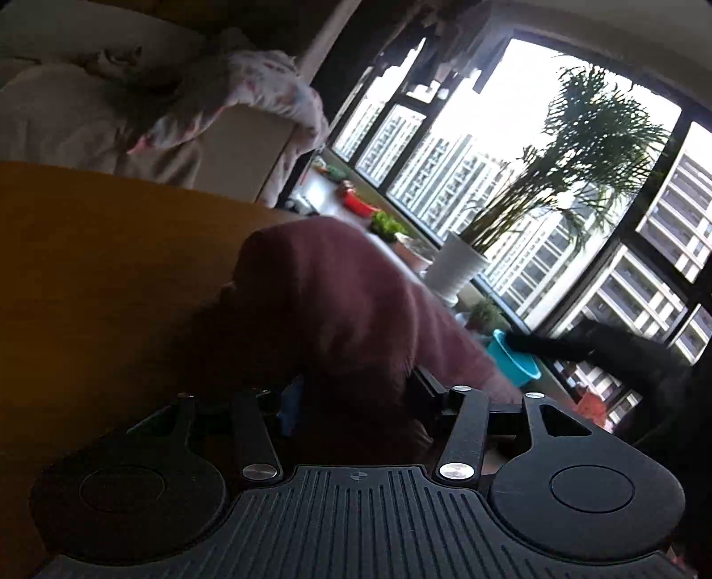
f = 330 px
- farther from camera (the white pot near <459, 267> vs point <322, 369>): The white pot near <459, 267>
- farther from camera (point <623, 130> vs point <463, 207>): Point <463, 207>
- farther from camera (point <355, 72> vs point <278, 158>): Point <355, 72>
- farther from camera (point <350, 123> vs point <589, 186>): Point <350, 123>
